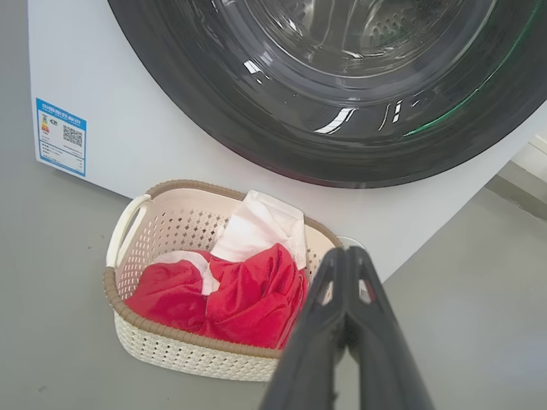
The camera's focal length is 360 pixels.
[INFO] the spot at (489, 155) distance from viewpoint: 40.8cm
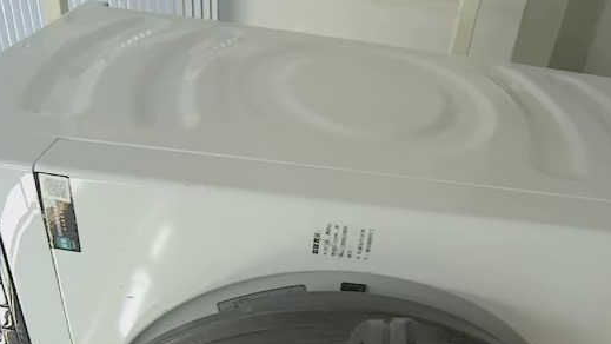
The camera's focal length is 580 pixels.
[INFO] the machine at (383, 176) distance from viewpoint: 46.5cm
